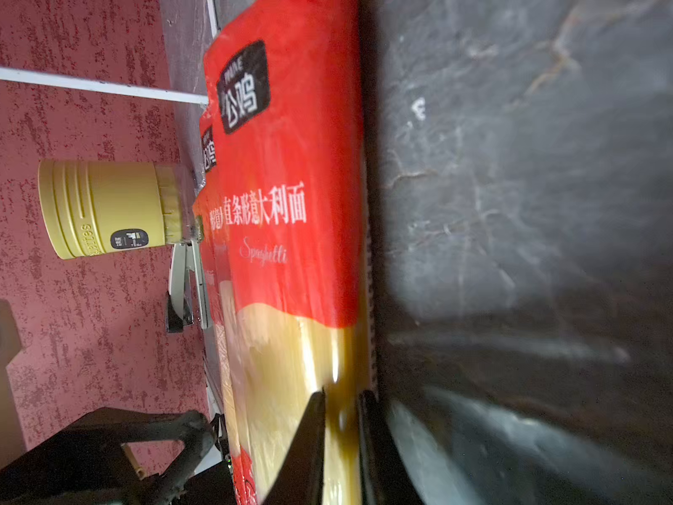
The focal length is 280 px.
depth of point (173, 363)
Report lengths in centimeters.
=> Depth: 58.6 centimetres.
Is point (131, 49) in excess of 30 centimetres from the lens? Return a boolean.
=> true
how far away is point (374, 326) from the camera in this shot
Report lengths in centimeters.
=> Roughly 10.7 centimetres.
